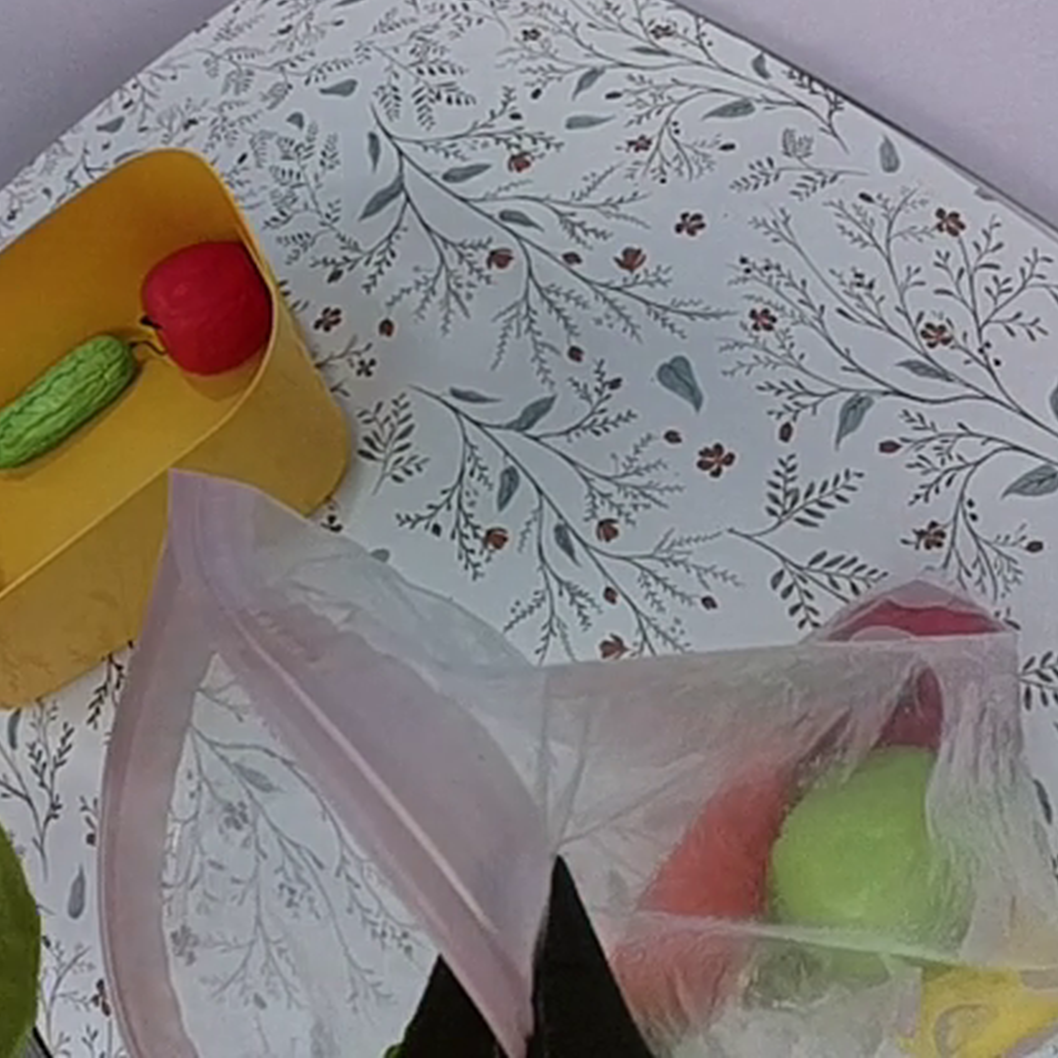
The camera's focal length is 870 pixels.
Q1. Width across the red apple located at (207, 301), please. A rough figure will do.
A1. 6 centimetres

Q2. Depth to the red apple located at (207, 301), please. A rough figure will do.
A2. 44 centimetres

